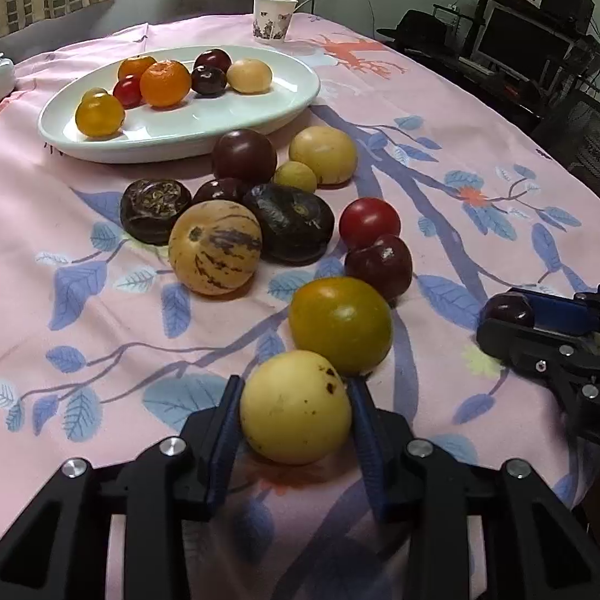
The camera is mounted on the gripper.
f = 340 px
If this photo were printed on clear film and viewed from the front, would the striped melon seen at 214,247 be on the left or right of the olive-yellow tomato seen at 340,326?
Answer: Left.
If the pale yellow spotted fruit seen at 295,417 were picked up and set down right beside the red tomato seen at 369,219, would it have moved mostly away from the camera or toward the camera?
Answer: Away from the camera.
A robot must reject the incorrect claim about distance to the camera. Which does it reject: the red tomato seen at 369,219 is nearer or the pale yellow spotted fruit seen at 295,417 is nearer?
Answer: The red tomato is nearer.
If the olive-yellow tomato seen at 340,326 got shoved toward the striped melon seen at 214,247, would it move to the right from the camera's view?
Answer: No.
